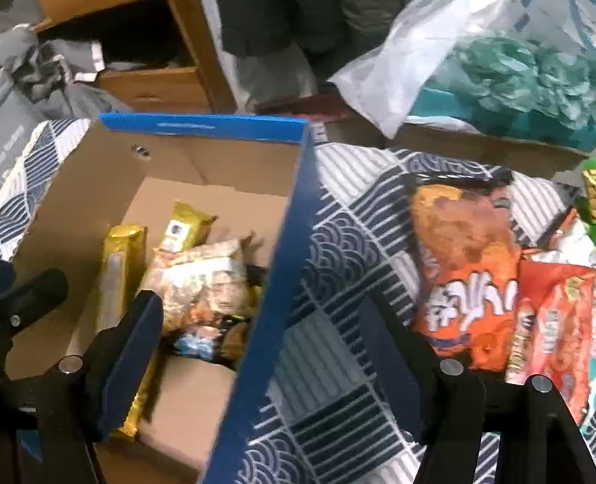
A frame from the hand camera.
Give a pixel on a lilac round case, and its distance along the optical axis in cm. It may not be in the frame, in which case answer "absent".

absent

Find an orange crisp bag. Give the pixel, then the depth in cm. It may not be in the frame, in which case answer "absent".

(462, 273), 21 cm

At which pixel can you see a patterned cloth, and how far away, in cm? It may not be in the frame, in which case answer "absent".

(341, 433), 23 cm

